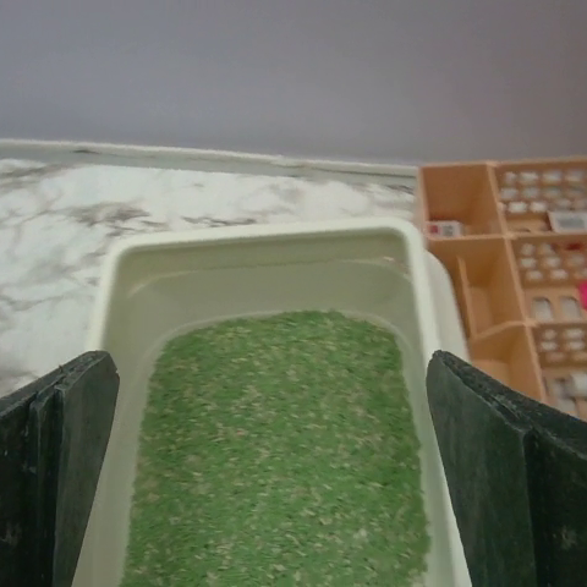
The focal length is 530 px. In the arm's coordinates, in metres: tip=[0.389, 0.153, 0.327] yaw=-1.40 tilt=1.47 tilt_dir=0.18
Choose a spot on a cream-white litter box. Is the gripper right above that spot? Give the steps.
Cream-white litter box: pixel (187, 280)
Spot straight below the gripper: (328, 546)
Offset right in the picture: about -0.109 m
Offset up in the picture: about 0.203 m
Picture right, in the arm's axes = (cos(yaw), sin(yaw)) = (cos(-1.40), sin(-1.40)) = (0.170, -0.985)
Picture up, in the arm's axes = (-sin(yaw), cos(yaw)) = (0.985, 0.170)
Move = offset right * picture right + offset up * picture up = -0.109 * (0.170, -0.985) + 0.203 * (0.985, 0.170) = (0.181, 0.142) m
Target = tip + move = (0.389, 0.153) + (0.181, 0.142) = (0.570, 0.295) m
Distance to move = sqrt(0.181^2 + 0.142^2) = 0.230 m
Lined up (within 0.02 m)? 0.230 >= 0.02, so no
